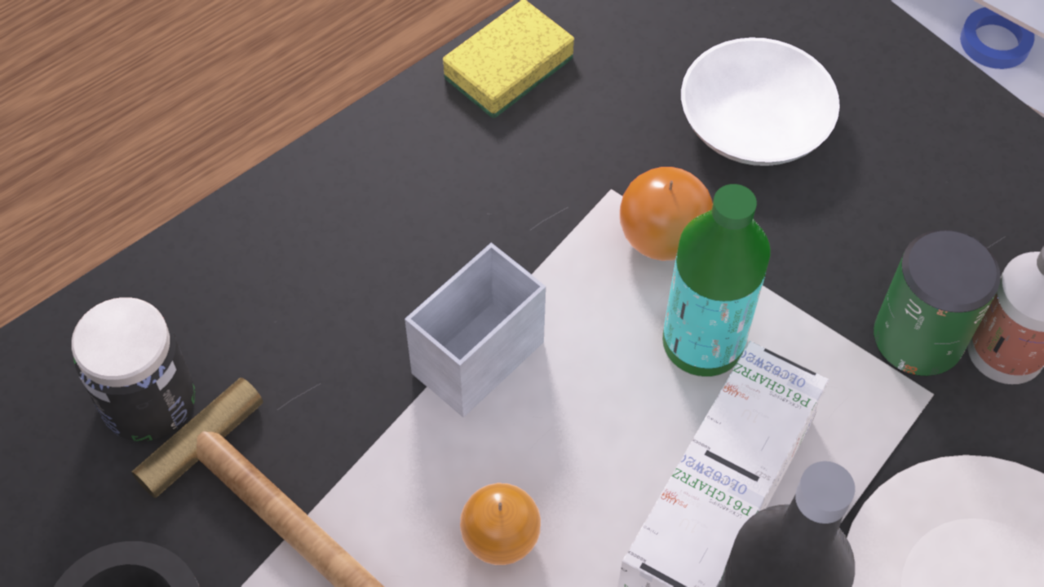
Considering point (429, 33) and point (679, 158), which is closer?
point (679, 158)

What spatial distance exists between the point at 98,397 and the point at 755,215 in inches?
22.23

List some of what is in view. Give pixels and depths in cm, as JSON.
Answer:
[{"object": "bottle", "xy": [716, 284], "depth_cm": 106.1}, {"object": "sponge", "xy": [508, 58], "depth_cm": 131.5}]

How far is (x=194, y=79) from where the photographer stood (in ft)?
7.841

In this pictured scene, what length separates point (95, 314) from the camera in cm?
108.7

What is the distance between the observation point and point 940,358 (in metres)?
1.153

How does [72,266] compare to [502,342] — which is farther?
[72,266]

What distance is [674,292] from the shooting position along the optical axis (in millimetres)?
1117

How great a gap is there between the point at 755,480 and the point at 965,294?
0.215m

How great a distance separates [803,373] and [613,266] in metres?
0.208

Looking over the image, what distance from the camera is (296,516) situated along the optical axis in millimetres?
1088

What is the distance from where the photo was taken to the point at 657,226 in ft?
3.878

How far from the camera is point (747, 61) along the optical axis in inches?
52.29

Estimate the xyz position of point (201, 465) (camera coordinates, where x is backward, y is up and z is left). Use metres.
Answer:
(-1.139, -0.134, 0.249)

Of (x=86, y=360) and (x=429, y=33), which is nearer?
(x=86, y=360)

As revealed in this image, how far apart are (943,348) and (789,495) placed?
6.55 inches

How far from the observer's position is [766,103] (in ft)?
4.336

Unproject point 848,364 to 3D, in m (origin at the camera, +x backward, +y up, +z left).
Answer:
(-1.185, -0.058, -0.265)
